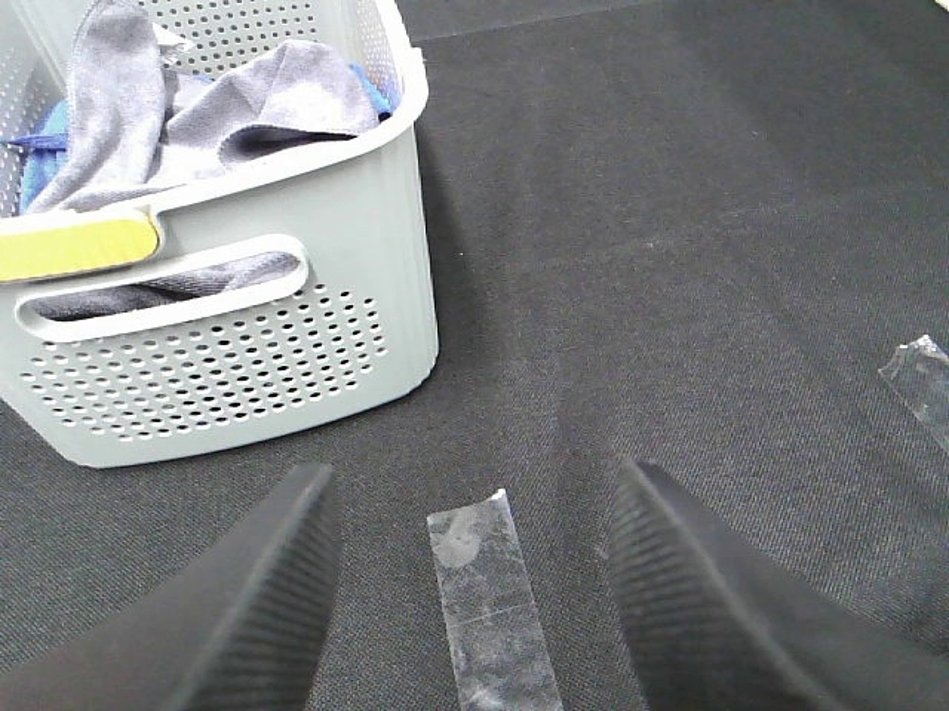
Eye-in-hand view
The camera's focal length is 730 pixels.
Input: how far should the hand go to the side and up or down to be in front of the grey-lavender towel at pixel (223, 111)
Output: Left: 160 mm, up: 30 mm
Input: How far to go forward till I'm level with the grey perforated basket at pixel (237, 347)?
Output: Roughly 227 mm
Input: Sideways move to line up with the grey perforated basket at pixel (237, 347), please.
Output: Left: 109 mm
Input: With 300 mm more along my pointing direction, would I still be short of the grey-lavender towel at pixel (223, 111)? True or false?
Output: True
